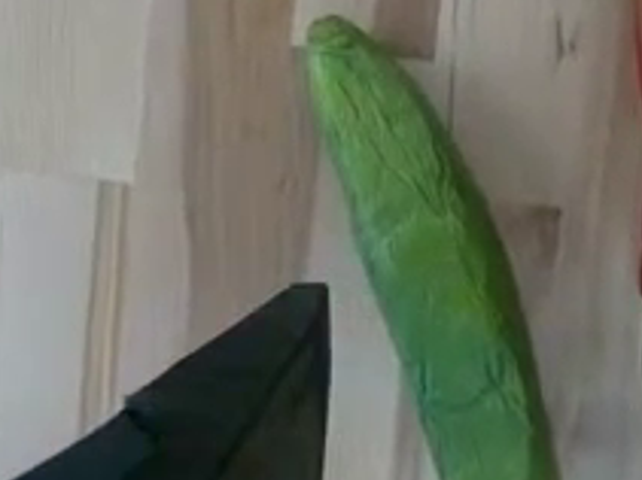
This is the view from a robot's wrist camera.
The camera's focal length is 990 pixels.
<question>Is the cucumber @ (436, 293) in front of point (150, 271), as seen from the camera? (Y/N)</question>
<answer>Y</answer>
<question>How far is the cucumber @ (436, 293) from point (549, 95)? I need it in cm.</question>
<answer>roughly 7 cm</answer>
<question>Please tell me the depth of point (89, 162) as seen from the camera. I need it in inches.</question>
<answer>roughly 12 in</answer>
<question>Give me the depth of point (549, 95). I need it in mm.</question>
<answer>roughly 290 mm</answer>
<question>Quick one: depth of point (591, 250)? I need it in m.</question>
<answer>roughly 0.29 m</answer>
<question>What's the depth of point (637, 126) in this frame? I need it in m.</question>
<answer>roughly 0.29 m</answer>
